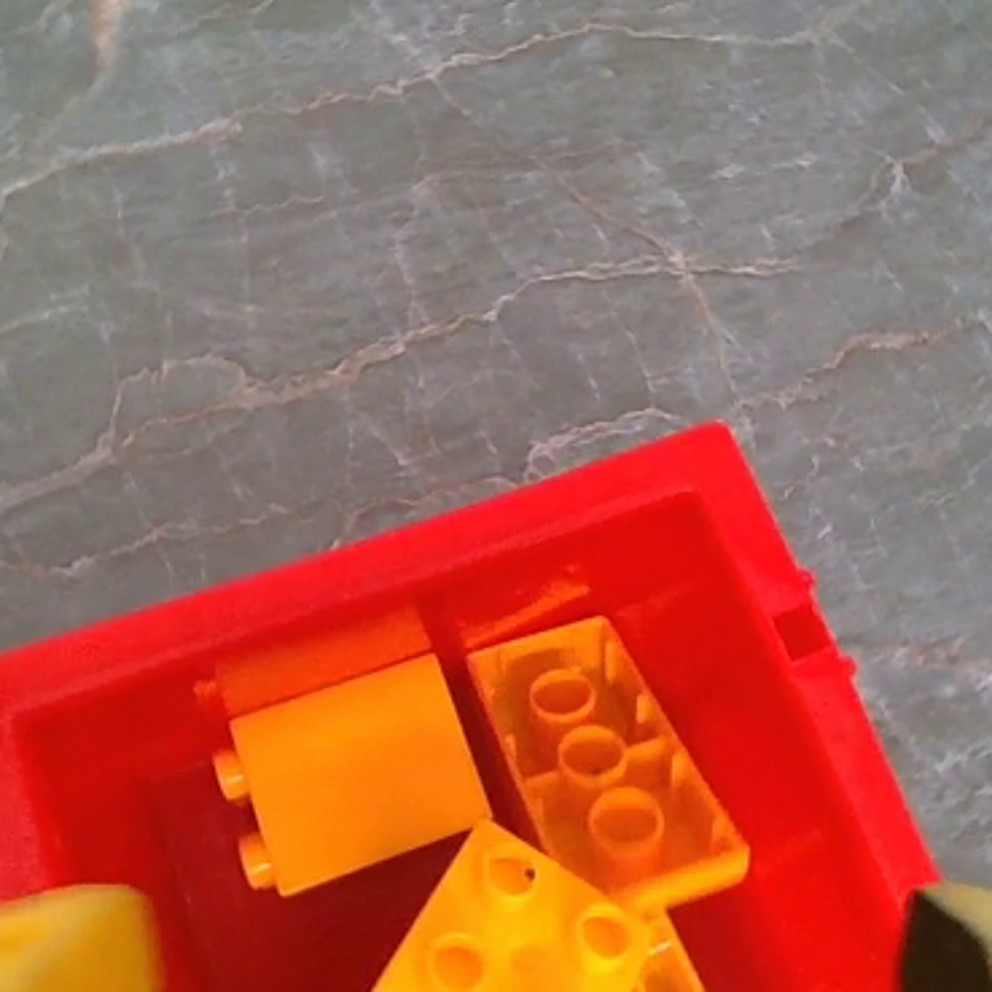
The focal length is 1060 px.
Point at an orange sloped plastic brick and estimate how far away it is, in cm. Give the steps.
Pixel: (619, 805)
Endpoints: (531, 813), (671, 727)
Span in the image = √((671 − 531)² + (813 − 727)²) = 164 px
True span ≈ 3.0 cm
Distance = focal length × true span / span in the image = 1060 × 3.0 / 164 = 19.4 cm
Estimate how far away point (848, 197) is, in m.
0.27
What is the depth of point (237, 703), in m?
0.17
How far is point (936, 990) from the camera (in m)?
0.09
